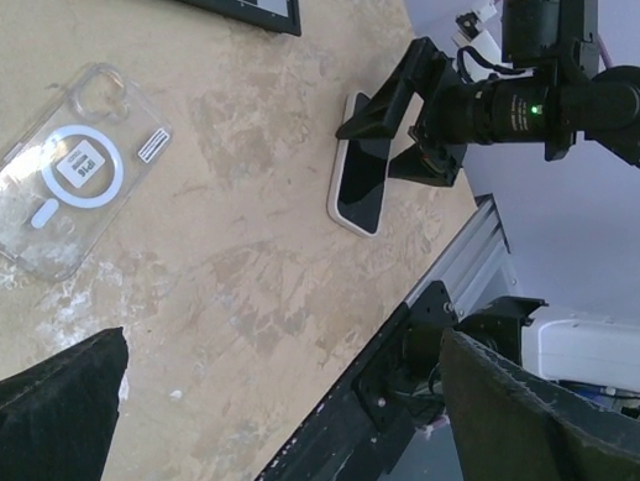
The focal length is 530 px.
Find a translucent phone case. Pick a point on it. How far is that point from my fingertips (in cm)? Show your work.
Where the fingertips would meet: pixel (282, 339), depth ≈ 14.8 cm
Translucent phone case: pixel (38, 209), depth ≈ 34.0 cm
Forward = object depth - fingertip depth = 34.0 - 14.8 = 19.2 cm
Right of the fingertips ≈ -16.7 cm
Down from the fingertips ≈ -5.1 cm
Distance = √(forward² + right² + down²) = √(19.2² + (-16.7)² + (-5.1)²) = 26.0 cm
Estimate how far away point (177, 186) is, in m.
0.419
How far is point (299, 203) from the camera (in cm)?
51.4
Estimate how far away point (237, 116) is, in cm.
46.7
